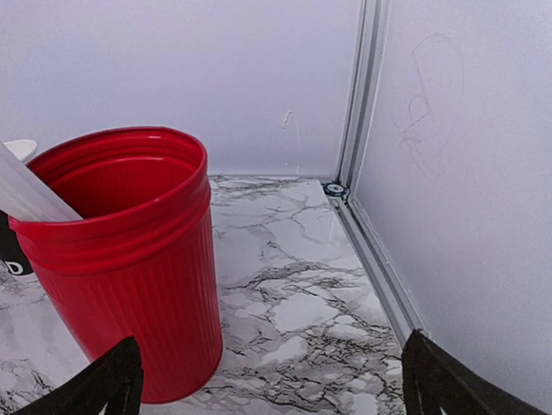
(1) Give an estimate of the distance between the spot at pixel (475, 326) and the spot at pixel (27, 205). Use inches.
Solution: 12.7 inches
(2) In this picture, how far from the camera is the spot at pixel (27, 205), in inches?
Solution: 3.3 inches
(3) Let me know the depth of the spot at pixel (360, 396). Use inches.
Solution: 7.3 inches
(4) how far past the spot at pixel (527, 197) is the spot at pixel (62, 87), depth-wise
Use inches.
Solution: 7.9 inches
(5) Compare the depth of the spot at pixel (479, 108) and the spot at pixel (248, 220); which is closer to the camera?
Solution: The spot at pixel (479, 108)
